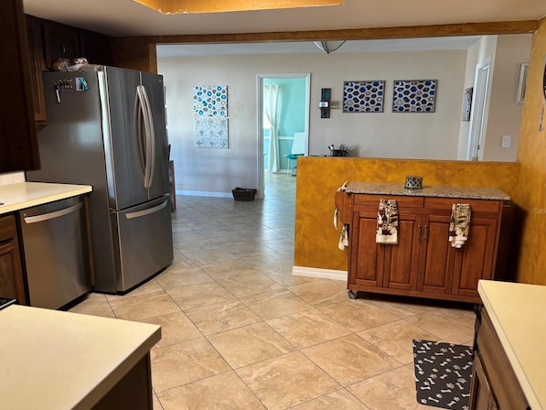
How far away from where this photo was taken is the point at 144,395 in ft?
3.75

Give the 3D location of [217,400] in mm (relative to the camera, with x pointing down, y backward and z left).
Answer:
(1005, -2138, 287)

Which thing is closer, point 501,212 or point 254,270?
point 501,212

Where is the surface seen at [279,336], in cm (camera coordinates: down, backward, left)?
(87, -277, -4)

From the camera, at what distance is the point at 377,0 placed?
2.59m

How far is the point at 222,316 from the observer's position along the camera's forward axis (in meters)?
3.05

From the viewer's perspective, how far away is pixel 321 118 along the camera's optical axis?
664 cm

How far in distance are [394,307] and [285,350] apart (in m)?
1.05

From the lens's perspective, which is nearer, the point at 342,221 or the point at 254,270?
the point at 342,221

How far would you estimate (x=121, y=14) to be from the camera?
9.89 ft

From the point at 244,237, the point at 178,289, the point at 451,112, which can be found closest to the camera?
the point at 178,289

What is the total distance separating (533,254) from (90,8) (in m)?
3.44

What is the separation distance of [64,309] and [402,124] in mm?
5229

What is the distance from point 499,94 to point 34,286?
14.1ft

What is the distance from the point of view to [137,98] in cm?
328

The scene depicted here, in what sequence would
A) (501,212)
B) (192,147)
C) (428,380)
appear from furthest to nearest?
1. (192,147)
2. (501,212)
3. (428,380)

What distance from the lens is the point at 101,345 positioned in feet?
3.27

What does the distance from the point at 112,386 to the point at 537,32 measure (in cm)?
347

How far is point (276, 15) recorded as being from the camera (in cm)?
297

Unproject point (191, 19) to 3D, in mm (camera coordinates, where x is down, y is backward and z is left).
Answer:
(-1383, -3143, 608)

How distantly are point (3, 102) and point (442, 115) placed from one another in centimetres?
637

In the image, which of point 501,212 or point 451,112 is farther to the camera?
point 451,112

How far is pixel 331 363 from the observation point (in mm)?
2460
